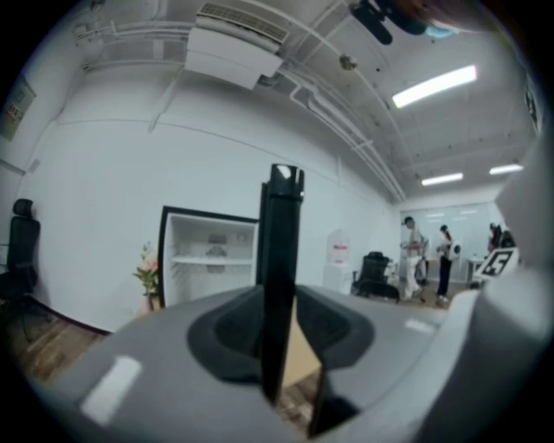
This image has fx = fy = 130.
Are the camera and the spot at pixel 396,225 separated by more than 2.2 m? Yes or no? Yes.
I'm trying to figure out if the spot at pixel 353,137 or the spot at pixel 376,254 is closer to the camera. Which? spot at pixel 353,137
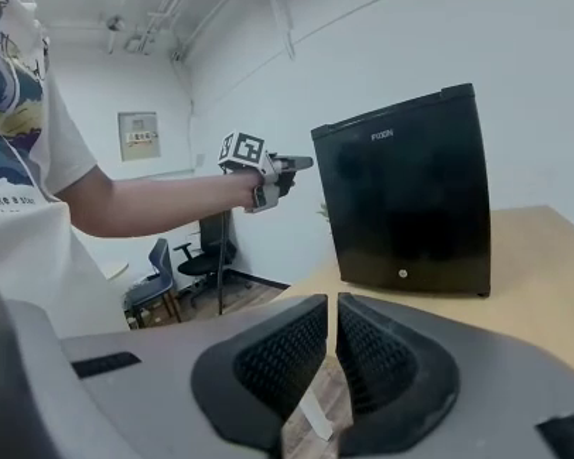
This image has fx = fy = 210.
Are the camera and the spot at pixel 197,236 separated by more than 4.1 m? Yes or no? No.
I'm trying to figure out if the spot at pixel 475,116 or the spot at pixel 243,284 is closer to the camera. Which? spot at pixel 475,116
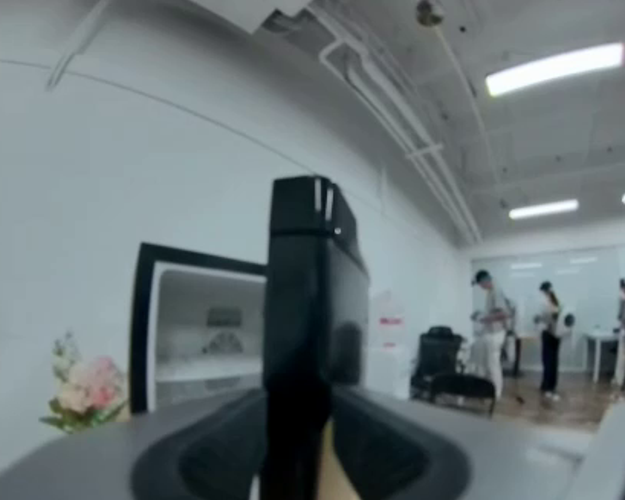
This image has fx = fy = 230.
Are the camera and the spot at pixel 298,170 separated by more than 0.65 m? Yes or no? Yes.
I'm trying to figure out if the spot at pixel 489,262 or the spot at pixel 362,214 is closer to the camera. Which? spot at pixel 362,214
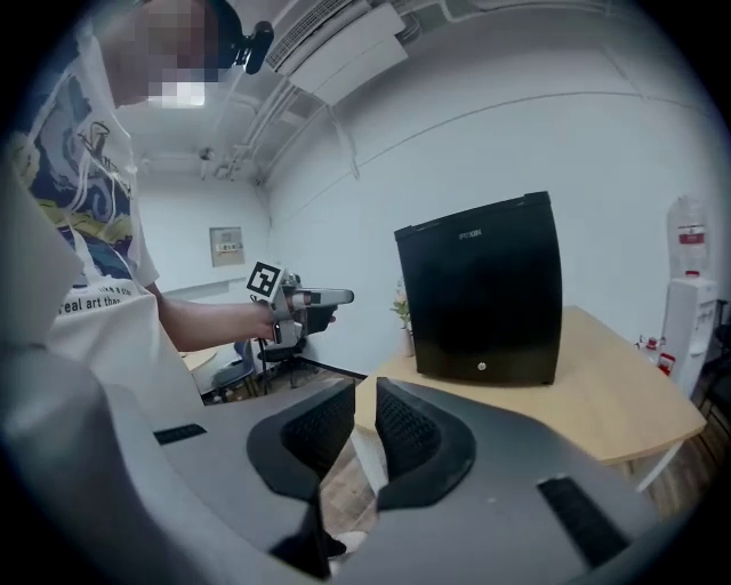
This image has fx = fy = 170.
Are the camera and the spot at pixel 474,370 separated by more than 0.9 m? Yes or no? No.
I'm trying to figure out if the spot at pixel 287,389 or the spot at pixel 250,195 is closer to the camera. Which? spot at pixel 287,389
